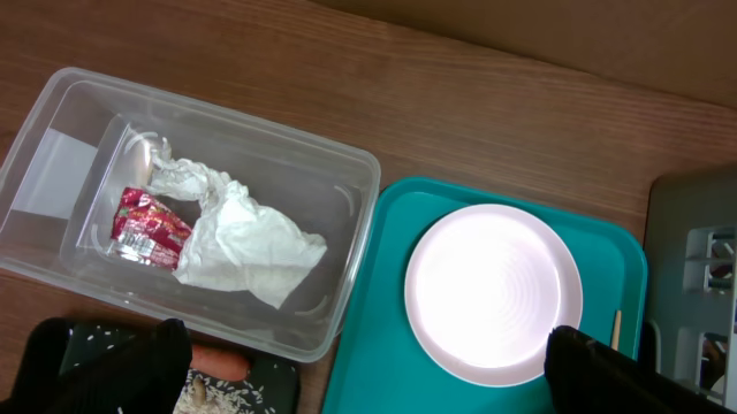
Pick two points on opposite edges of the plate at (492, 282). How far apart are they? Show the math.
Actual size ≈ 18.8 cm
Edges: (437, 364), (544, 223)
Apparent size = √((544 − 437)² + (364 − 223)²) = 177 px
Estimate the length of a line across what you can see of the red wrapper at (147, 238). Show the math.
Actual size ≈ 6.5 cm
Edges: (140, 261), (160, 202)
Apparent size = √((160 − 140)² + (261 − 202)²) = 62 px
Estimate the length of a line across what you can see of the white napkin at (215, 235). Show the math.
Actual size ≈ 10.7 cm
Edges: (184, 283), (247, 189)
Apparent size = √((247 − 184)² + (283 − 189)²) = 113 px
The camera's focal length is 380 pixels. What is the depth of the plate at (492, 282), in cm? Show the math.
Distance = focal length × actual size ÷ apparent size = 380 × 18.8 ÷ 177 = 40.4 cm
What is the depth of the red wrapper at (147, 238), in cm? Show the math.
Distance = focal length × actual size ÷ apparent size = 380 × 6.5 ÷ 62 = 39.8 cm
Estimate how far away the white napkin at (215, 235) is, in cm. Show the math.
Distance = focal length × actual size ÷ apparent size = 380 × 10.7 ÷ 113 = 36.0 cm
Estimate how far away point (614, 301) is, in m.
0.41
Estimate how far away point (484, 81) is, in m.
0.45
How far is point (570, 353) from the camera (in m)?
0.09
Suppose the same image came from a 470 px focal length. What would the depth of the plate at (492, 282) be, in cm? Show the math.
Distance = focal length × actual size ÷ apparent size = 470 × 18.8 ÷ 177 = 49.9 cm
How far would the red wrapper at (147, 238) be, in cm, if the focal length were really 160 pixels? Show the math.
Distance = focal length × actual size ÷ apparent size = 160 × 6.5 ÷ 62 = 16.8 cm
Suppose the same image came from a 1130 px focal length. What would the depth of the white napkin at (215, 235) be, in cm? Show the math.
Distance = focal length × actual size ÷ apparent size = 1130 × 10.7 ÷ 113 = 107.0 cm
